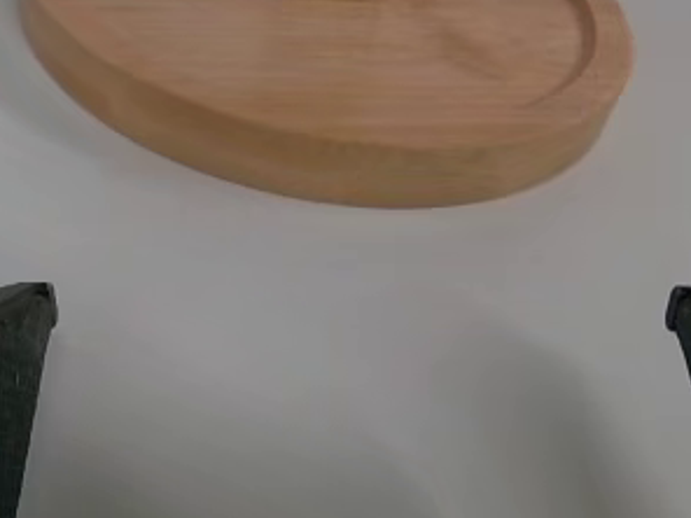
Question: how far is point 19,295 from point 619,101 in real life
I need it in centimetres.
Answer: 14.7 cm.

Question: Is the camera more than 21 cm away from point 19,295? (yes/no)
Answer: No.

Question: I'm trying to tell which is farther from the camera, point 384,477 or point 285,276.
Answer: Point 285,276.

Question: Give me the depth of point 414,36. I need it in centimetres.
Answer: 18.3 cm.

